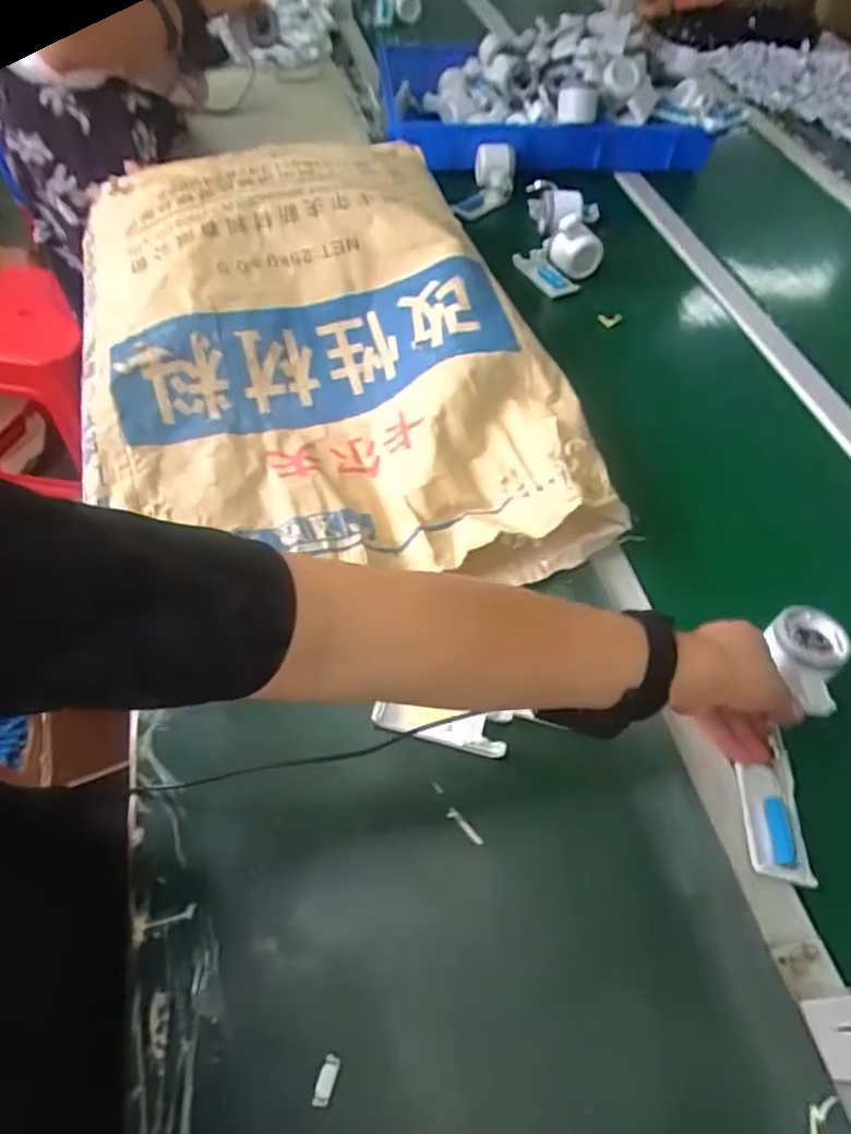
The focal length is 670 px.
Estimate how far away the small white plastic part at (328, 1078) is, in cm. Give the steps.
Opposite edges: (334, 1054), (318, 1108)
Physical span ≈ 3.3 cm
Span in the image = √((334 - 318)² + (1108 - 1054)²) = 56 px
Distance from the camera = focal length · physical span / span in the image = 670 · 3.3 / 56 = 39.5 cm
